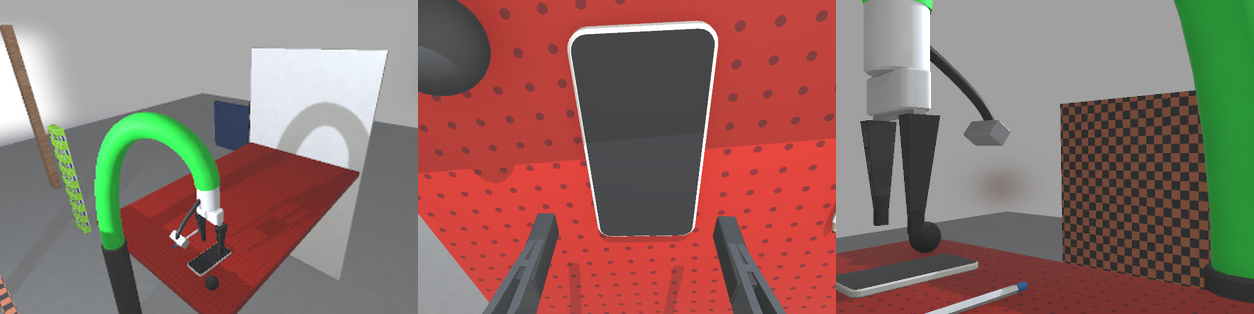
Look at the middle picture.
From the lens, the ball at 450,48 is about 0.111 m away.
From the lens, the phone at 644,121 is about 0.160 m away.
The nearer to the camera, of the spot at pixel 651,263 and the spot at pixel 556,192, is the spot at pixel 556,192.
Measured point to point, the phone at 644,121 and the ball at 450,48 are 0.095 m apart.
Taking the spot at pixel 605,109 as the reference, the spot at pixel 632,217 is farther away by 0.051 m.
